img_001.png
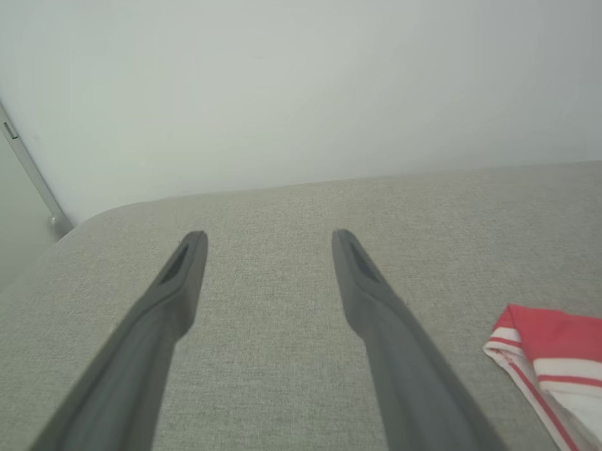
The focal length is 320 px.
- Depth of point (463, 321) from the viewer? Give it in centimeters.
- roughly 22.1cm
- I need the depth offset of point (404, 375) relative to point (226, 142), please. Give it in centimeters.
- roughly -56.3cm
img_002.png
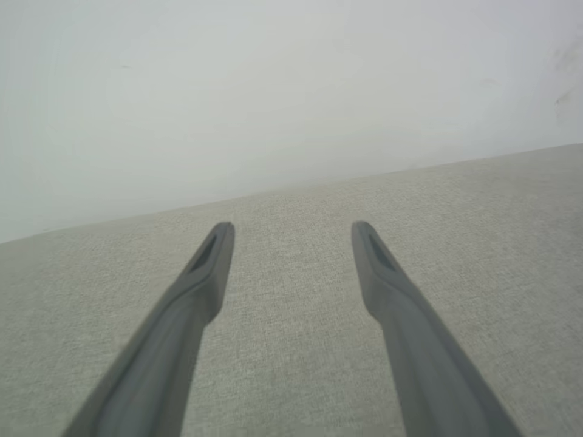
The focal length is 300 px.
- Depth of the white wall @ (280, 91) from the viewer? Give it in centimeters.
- roughly 50.4cm
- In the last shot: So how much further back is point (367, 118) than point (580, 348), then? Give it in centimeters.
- roughly 38.3cm
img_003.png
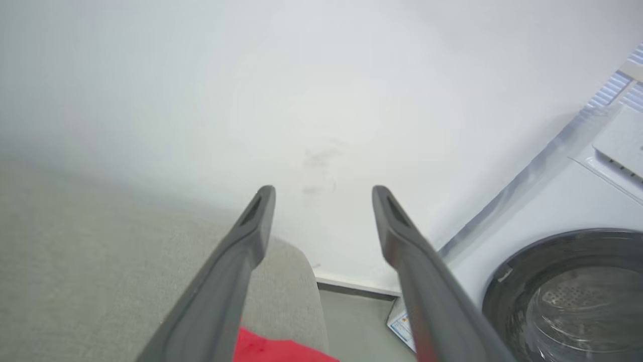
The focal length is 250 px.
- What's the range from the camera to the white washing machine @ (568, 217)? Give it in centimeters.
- roughly 58.5cm
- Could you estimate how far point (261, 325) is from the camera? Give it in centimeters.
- roughly 30.4cm
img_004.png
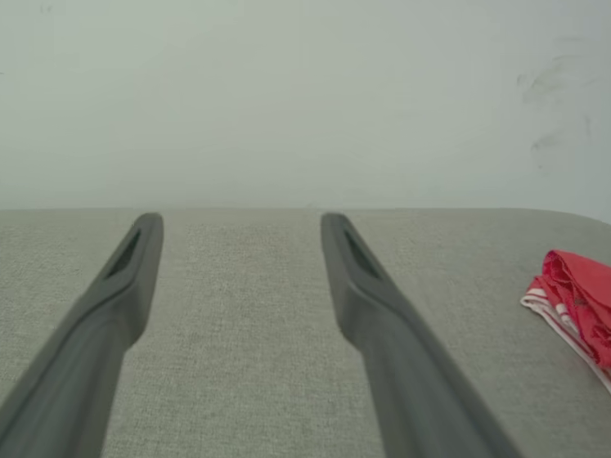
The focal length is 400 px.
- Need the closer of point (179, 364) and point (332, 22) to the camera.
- point (179, 364)
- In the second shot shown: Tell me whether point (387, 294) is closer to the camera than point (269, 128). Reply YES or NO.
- YES
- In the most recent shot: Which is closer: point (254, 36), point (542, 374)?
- point (542, 374)
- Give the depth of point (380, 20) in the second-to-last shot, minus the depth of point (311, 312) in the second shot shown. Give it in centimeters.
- 21.5cm
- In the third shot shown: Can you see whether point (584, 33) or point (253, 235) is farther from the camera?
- point (584, 33)
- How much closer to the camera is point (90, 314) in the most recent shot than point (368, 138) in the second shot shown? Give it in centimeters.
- 50.0cm
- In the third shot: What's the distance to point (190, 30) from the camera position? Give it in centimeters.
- roughly 39.6cm
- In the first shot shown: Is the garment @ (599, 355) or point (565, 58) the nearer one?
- the garment @ (599, 355)
